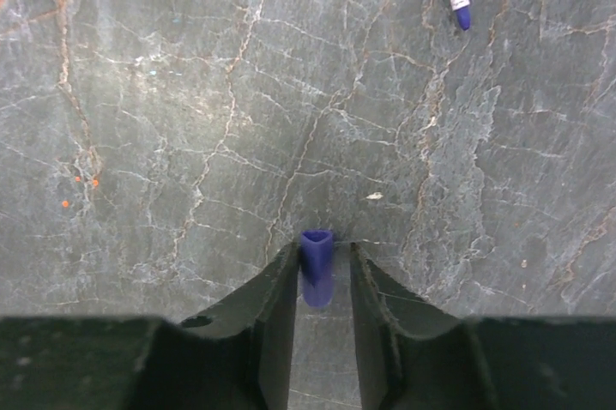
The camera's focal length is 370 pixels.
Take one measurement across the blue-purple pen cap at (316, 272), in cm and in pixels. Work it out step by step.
Physical size ≈ 3.3 cm
Edges: (316, 230), (316, 307)
Size in the image = 307 - 230 = 77 px
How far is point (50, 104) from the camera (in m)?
0.129
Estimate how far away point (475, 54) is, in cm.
13.1
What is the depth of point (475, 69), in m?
0.133
